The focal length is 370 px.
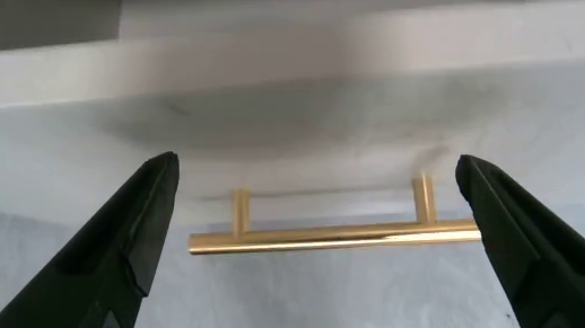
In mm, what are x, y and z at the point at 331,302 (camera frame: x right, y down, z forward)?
(63, 226, 588)

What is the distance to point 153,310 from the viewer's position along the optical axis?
627 millimetres

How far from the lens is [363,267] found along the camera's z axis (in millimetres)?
597

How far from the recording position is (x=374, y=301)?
58.1cm

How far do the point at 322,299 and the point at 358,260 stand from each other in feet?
0.282

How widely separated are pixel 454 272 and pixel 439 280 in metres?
0.027

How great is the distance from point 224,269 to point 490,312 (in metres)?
0.436

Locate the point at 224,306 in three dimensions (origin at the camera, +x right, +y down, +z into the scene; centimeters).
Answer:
(-11.5, 24.1, 61.2)

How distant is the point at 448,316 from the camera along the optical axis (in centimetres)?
56.3

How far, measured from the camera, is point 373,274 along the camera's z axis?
1.945 ft

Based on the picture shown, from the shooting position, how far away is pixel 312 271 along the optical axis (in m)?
0.607

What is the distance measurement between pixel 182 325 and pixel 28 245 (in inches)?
14.53

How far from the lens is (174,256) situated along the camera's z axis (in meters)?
0.655

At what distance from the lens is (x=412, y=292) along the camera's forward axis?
1.896 ft

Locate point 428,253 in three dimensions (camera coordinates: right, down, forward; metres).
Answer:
(0.221, 0.146, 0.592)

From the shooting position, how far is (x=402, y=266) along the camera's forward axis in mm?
591
